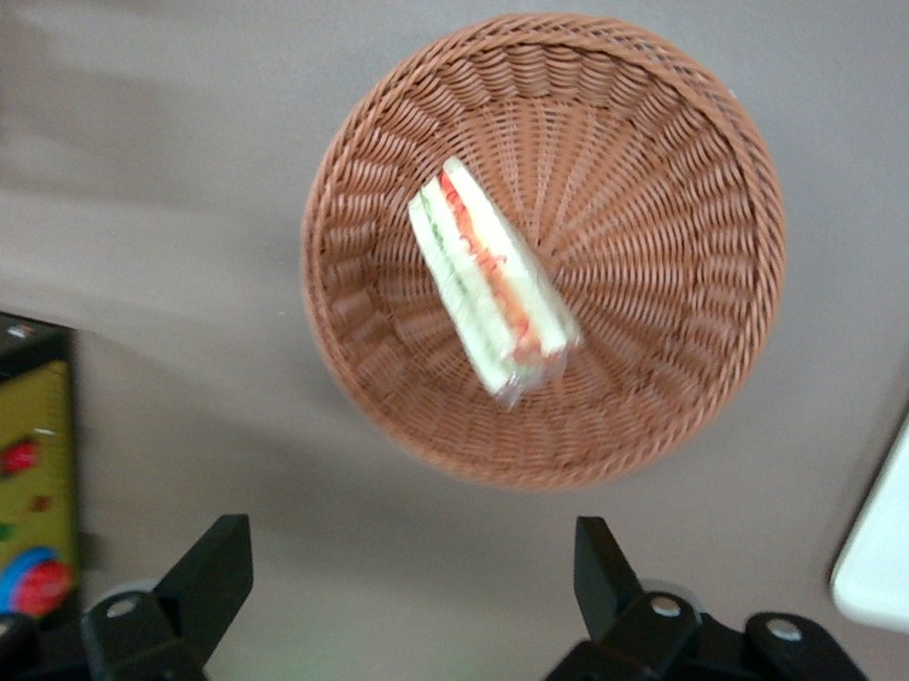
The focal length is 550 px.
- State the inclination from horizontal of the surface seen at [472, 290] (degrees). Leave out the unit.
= 45
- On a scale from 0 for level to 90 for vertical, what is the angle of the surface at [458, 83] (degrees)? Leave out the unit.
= 62
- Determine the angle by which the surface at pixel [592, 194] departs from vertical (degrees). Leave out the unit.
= 83
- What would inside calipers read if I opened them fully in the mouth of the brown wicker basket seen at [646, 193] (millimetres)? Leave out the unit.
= 272
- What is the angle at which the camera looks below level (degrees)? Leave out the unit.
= 71
